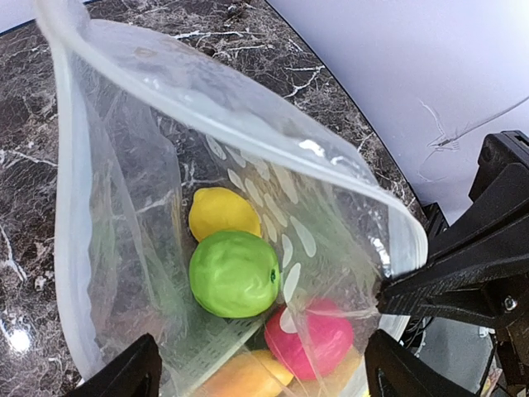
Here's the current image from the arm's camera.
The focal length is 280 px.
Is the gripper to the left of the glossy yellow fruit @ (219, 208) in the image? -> No
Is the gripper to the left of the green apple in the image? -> No
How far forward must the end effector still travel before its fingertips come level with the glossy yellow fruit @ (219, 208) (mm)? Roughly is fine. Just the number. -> 190
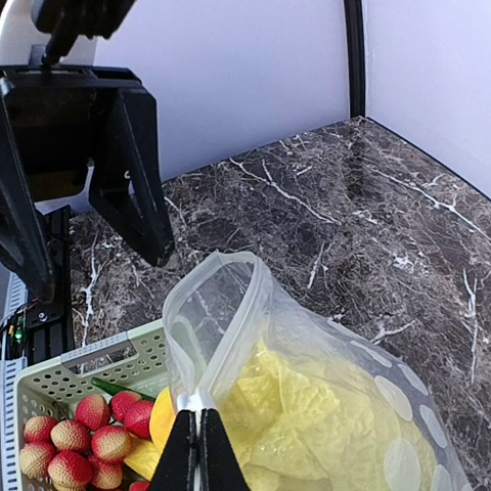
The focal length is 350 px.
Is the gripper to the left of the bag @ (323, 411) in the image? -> Yes
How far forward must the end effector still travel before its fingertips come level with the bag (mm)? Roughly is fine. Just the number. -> 13
